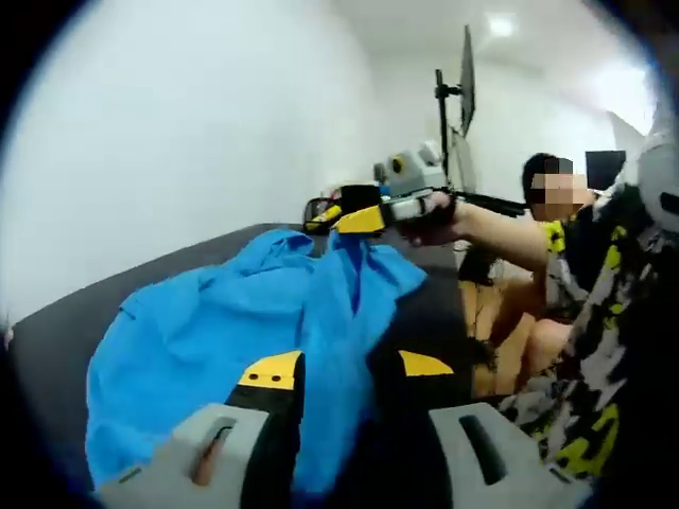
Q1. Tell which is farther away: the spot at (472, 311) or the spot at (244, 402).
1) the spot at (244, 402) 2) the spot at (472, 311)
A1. 2)

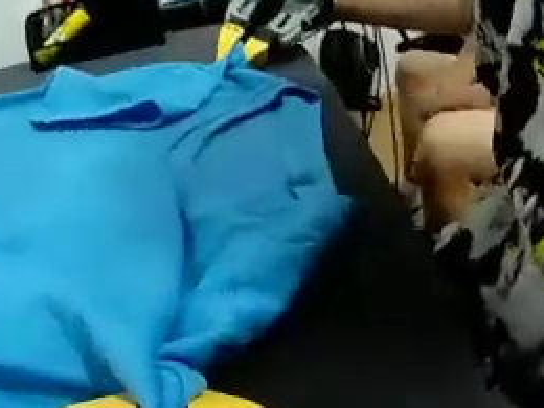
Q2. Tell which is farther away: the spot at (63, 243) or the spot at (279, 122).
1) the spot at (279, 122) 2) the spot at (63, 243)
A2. 1)

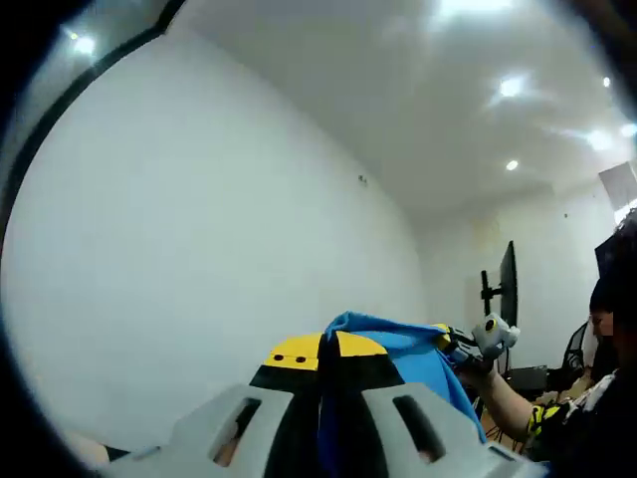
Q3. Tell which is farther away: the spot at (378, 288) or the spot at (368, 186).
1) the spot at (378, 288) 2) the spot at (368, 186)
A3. 2)

